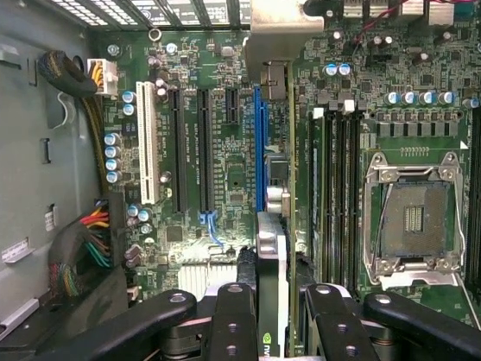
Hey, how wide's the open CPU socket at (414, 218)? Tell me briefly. Around 7.5 cm, I'd say.
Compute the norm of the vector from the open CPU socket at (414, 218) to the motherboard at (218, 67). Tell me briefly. Approximately 18.6 cm.
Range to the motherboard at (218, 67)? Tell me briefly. Around 24.7 cm.
